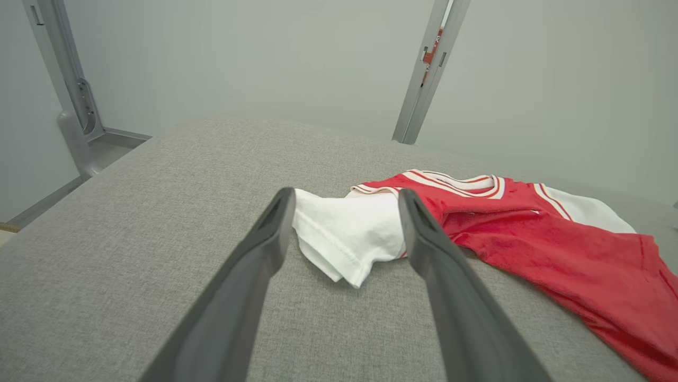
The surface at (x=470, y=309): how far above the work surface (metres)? 0.139 m
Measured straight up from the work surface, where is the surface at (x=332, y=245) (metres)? 0.033 m
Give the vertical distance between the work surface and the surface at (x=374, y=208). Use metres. 0.051 m
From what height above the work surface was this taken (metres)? 0.195 m
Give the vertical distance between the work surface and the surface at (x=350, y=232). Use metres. 0.041 m
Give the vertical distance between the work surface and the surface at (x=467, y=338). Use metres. 0.138 m
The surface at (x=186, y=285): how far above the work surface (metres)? 0.000 m
